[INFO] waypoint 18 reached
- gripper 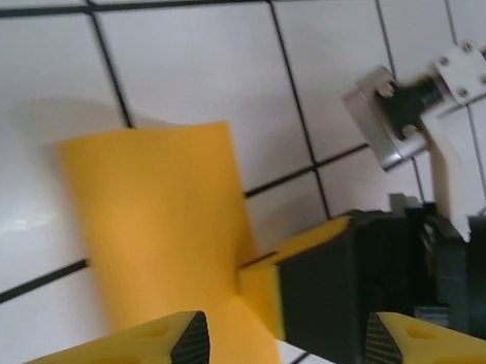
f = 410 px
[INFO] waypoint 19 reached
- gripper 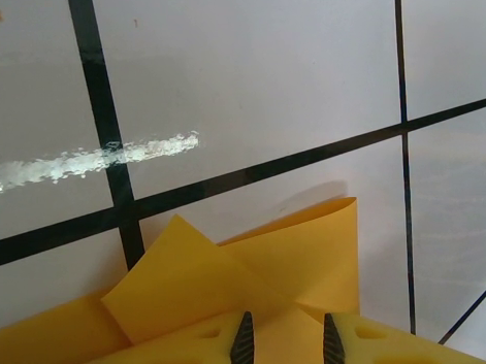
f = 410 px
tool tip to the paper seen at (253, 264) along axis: 0.4 inches.
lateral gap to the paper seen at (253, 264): Left by 0.3 inches.
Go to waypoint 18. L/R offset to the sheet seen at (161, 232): Left by 2.2 inches.
